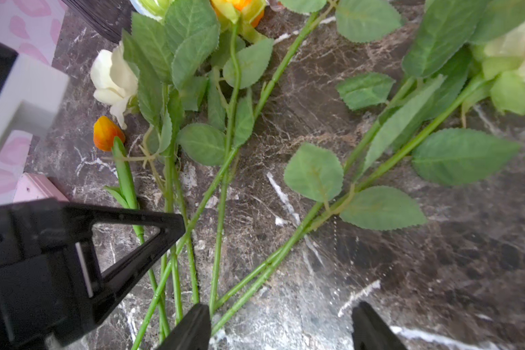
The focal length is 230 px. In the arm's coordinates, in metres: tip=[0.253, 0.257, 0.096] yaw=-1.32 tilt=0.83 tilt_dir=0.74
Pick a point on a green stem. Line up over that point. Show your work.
Green stem: pixel (273, 267)
Where the gripper would land: (330, 287)
Offset right in the image: about -0.044 m
Offset up in the image: about 0.011 m
Image right, in the arm's axes = (cos(yaw), sin(yaw)) = (cos(-1.32), sin(-1.32)) = (0.248, -0.969)
Image up, in the arm's axes = (-sin(yaw), cos(yaw)) = (0.969, 0.248)
Move = offset right * image right + offset up * image up = -0.044 * (0.248, -0.969) + 0.011 * (0.969, 0.248) = (0.000, 0.045) m
New position = tip + move = (0.253, 0.257) + (0.000, 0.045) = (0.253, 0.302) m
Distance to move = sqrt(0.000^2 + 0.045^2) = 0.045 m
Lined up to begin with (within 0.02 m)? 0.045 >= 0.02, so no
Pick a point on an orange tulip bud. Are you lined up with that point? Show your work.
Orange tulip bud: pixel (106, 130)
Where the gripper would land: (330, 287)
Offset right in the image: about -0.271 m
Offset up in the image: about 0.160 m
Image right, in the arm's axes = (cos(yaw), sin(yaw)) = (cos(-1.32), sin(-1.32)) = (0.248, -0.969)
Image up, in the arm's axes = (-sin(yaw), cos(yaw)) = (0.969, 0.248)
Move = offset right * image right + offset up * image up = -0.271 * (0.248, -0.969) + 0.160 * (0.969, 0.248) = (0.088, 0.302) m
New position = tip + move = (0.253, 0.257) + (0.088, 0.302) = (0.341, 0.559) m
Distance to move = sqrt(0.088^2 + 0.302^2) = 0.315 m
Lined up (within 0.02 m)? 0.315 >= 0.02, so no
